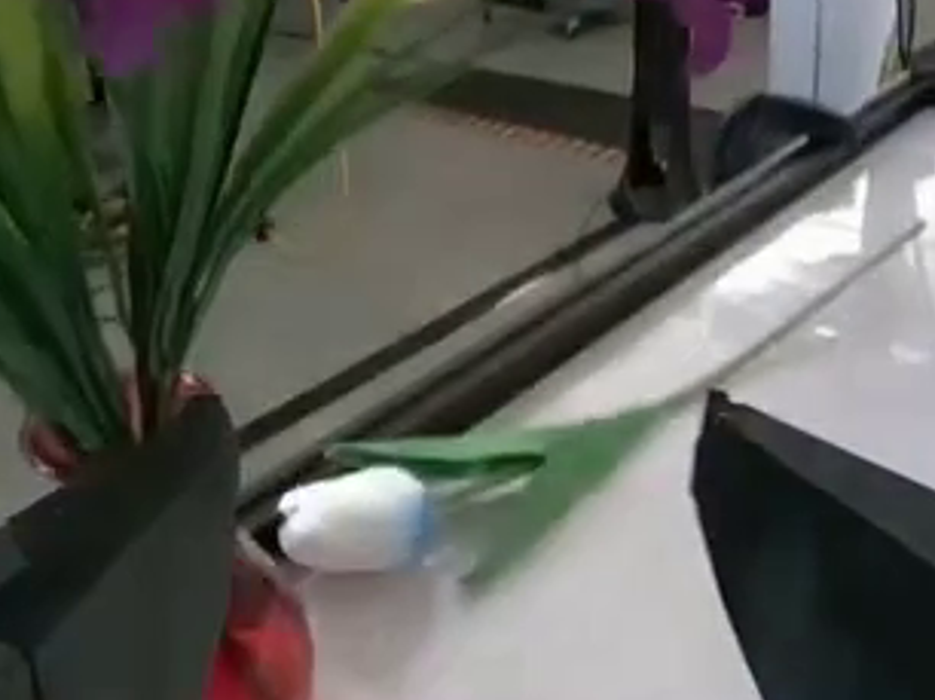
Q: Would the white flower make it through a 70 mm-wide passage? (yes/no)
A: yes
Q: Distance of the white flower from the lens?
A: Seen from the camera, the white flower lies at a depth of 299 mm.
Q: What is the true length of the white flower, not its size in pixels?
A: At its longest, the white flower measures roughly 48 mm.
